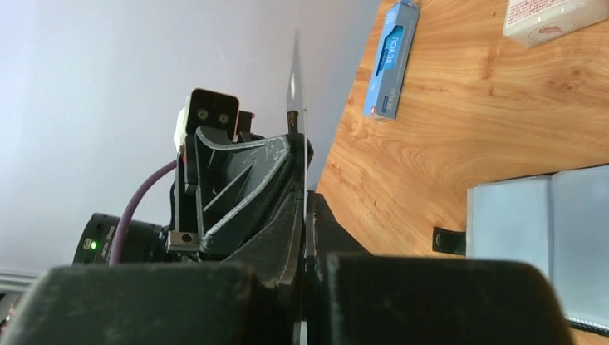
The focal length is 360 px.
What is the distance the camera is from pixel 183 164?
25.5cm

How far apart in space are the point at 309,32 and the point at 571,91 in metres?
0.472

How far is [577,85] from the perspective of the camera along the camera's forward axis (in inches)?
10.10

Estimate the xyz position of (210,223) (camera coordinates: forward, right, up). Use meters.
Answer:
(0.208, -0.055, -0.029)

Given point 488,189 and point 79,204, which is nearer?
point 488,189

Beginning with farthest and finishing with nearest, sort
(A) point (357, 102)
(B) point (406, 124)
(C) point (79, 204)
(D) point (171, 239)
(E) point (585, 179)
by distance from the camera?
(C) point (79, 204) > (A) point (357, 102) > (B) point (406, 124) > (E) point (585, 179) > (D) point (171, 239)

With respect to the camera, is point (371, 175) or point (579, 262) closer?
point (579, 262)

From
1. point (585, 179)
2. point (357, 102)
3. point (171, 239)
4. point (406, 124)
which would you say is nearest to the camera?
point (171, 239)

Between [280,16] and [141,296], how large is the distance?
662 mm

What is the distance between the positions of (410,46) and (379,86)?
0.246 feet

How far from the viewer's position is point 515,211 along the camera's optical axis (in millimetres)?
269

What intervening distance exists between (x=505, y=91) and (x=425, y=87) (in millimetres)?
125

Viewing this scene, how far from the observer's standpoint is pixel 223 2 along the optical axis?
23.63 inches

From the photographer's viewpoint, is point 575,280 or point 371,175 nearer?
point 575,280

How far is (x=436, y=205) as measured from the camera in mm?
369

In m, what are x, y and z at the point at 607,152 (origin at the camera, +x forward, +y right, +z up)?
(0.229, 0.197, 0.013)

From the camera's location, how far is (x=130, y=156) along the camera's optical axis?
64.4 cm

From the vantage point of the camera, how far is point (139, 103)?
2.034 ft

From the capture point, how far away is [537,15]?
268mm

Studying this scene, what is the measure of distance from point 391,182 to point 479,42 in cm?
18.9

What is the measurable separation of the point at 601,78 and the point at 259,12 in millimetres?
518

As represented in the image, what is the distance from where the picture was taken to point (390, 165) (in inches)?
18.40

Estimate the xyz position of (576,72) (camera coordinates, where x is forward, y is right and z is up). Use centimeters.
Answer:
(25.9, 20.2, 7.4)
